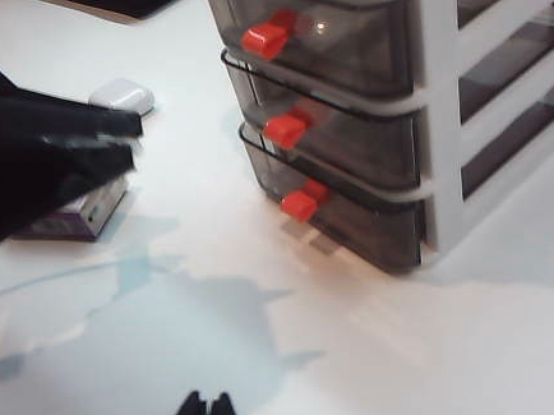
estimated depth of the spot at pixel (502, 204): 33.5 cm
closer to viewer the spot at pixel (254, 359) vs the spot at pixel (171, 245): The spot at pixel (254, 359)
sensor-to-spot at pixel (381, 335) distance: 29.1 cm
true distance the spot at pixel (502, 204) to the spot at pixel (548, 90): 6.7 cm
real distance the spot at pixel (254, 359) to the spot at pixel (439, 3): 18.7 cm
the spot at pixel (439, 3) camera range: 22.2 cm
